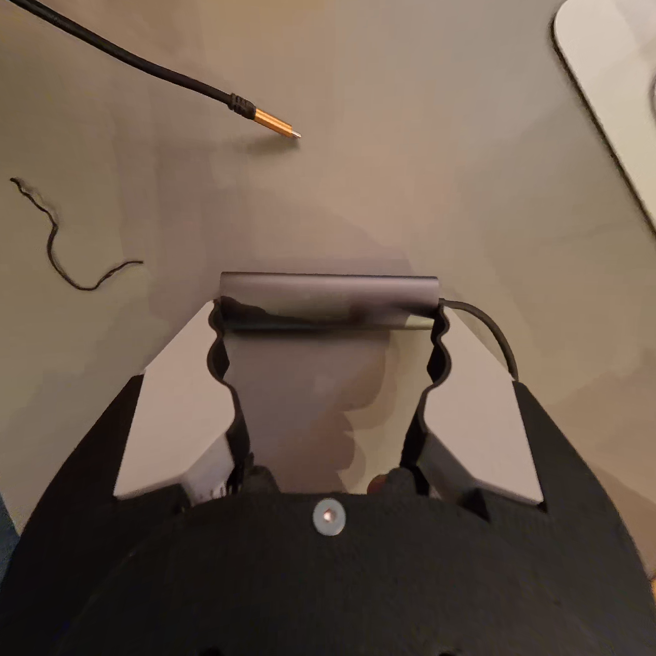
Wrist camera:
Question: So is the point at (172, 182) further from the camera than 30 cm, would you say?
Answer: no

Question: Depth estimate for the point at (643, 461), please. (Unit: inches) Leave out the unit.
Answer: 7.0

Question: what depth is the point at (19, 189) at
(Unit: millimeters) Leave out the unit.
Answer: 136

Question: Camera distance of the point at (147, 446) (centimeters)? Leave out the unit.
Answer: 6.5

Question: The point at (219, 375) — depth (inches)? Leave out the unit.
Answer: 4.0

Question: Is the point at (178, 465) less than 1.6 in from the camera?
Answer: no

